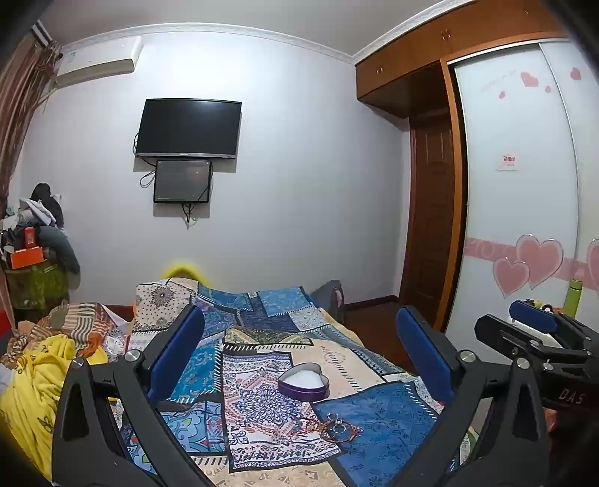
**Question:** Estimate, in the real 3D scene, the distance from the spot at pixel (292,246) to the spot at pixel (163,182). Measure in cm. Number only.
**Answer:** 108

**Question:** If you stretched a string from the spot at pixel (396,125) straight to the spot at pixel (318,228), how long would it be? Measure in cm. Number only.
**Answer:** 146

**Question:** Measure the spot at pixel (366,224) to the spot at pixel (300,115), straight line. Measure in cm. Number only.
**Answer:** 115

